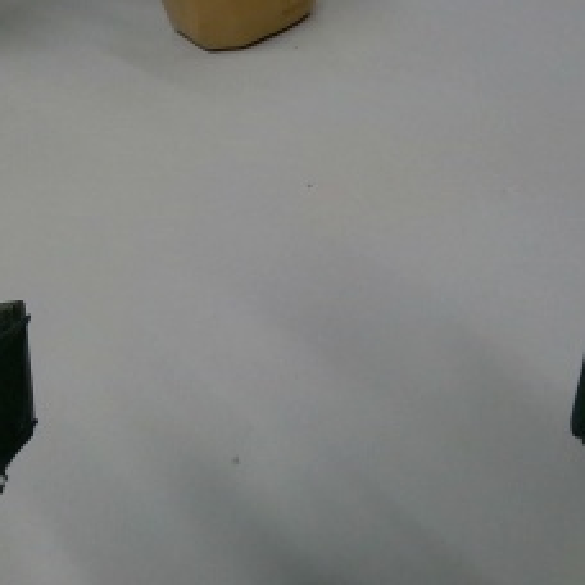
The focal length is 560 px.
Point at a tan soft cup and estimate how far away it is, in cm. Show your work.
Pixel: (232, 6)
Edges: (168, 10), (309, 10)
Size in the image = 309 - 168 = 141 px
Physical size: about 7.6 cm
Depth = focal length * physical size / size in the image = 560 * 7.6 / 141 = 30.2 cm
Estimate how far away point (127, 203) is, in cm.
22.8
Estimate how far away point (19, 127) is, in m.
0.282
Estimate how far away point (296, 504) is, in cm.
13.9
